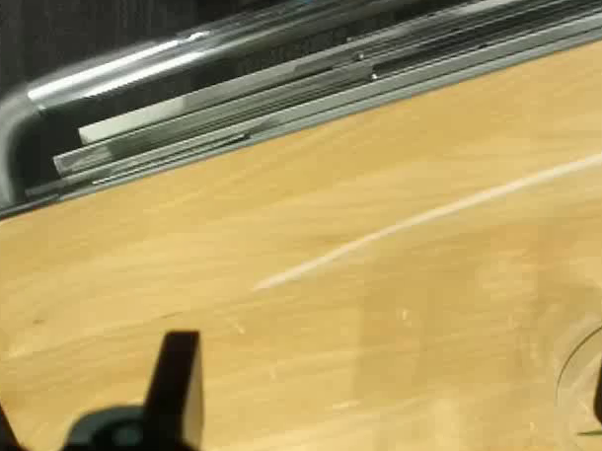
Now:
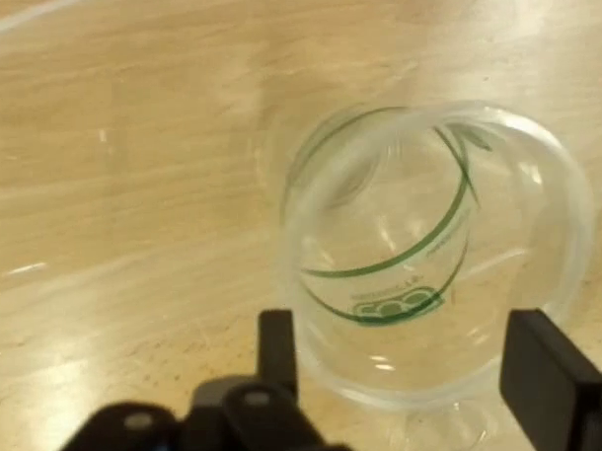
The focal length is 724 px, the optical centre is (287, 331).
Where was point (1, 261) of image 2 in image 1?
[329, 399]
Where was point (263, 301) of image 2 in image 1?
[520, 434]
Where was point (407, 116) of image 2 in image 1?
out of view
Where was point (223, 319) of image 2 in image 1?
[486, 448]
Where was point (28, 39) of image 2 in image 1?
[362, 255]
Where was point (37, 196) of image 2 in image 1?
[357, 355]
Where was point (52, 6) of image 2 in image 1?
[379, 234]
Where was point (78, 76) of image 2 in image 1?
[392, 276]
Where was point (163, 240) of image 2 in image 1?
[443, 387]
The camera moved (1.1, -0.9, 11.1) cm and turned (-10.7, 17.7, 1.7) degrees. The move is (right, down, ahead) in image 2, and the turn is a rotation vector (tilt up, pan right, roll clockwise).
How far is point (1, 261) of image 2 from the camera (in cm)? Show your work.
Same point in image 1: (329, 399)
Lens distortion: small
Corrected for the turn = (329, 399) rotated by (10.7, -17.7, -1.7) degrees = (101, 264)
Parallax in x = 101 − 1 = 100 px
Pixels from centre = 101 − 287 = -186 px
Depth = (focal length × move right − pixels from centre × move ahead) / parallax = (724 × 1.1 − (-186) × 11.1) / 100 = (796.4 − (-2064.6)) / 100 = 2861 / 100 = 28.6 cm
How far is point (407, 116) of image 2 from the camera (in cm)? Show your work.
Same point in image 1: out of view, so can't triangulate
Depth ≈ 30.2 cm
